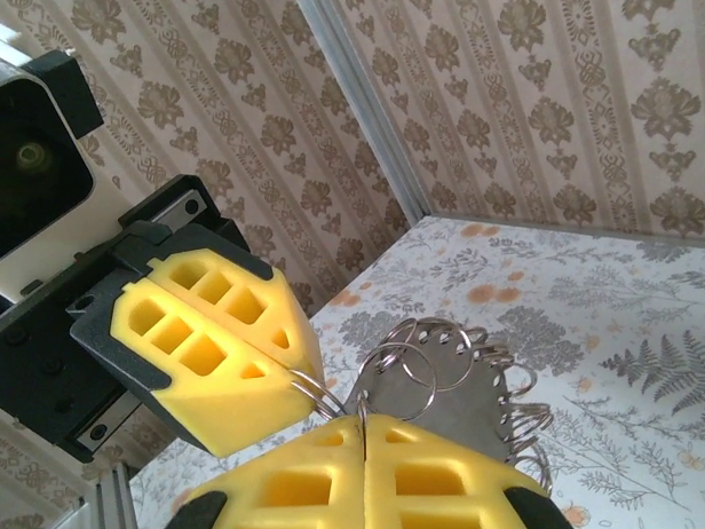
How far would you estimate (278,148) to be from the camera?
31.57 inches

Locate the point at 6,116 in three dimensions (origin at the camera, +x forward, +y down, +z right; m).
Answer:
(0.109, -0.036, -0.084)

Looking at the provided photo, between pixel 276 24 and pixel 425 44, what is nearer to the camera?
pixel 425 44

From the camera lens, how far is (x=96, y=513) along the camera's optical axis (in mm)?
667

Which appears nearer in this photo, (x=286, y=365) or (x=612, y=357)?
(x=286, y=365)

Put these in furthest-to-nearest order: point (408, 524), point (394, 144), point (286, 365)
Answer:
point (394, 144)
point (286, 365)
point (408, 524)

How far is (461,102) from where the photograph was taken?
2.309 ft

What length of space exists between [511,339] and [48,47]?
72.5 centimetres

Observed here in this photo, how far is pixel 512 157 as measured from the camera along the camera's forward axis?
0.700 metres

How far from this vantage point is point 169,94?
696mm

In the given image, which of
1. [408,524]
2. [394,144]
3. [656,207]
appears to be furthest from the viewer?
[394,144]

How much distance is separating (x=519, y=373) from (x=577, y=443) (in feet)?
0.346

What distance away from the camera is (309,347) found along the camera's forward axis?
5.07 inches

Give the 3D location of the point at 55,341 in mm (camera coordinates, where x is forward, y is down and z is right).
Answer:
(141, 24, -94)

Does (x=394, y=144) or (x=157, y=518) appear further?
(x=394, y=144)

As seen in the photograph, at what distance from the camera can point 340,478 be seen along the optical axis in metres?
0.067

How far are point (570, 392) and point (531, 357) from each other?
0.065 metres

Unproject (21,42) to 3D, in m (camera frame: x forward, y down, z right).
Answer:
(0.127, -0.063, -0.094)

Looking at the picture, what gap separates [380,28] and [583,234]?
45.7 centimetres

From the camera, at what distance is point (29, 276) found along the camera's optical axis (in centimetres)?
14.3

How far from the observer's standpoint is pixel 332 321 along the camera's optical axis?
30.52 inches

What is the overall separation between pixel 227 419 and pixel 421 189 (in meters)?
0.862

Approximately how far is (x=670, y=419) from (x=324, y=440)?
0.427 m
